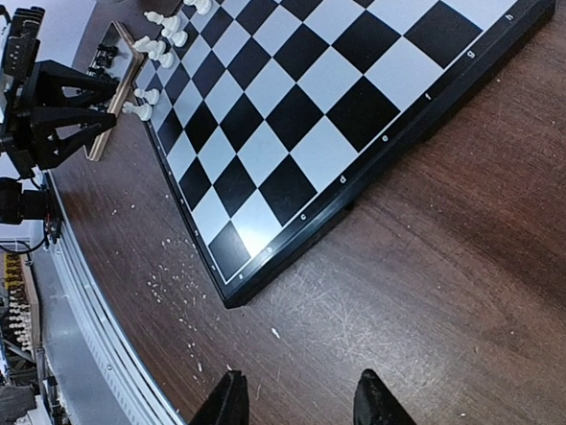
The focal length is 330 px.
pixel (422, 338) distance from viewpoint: 15.7 centimetres
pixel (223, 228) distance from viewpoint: 22.4 centimetres
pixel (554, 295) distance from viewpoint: 11.7 centimetres
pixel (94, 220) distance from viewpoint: 41.5 centimetres
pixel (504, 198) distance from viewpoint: 13.5 centimetres
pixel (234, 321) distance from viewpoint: 24.0 centimetres
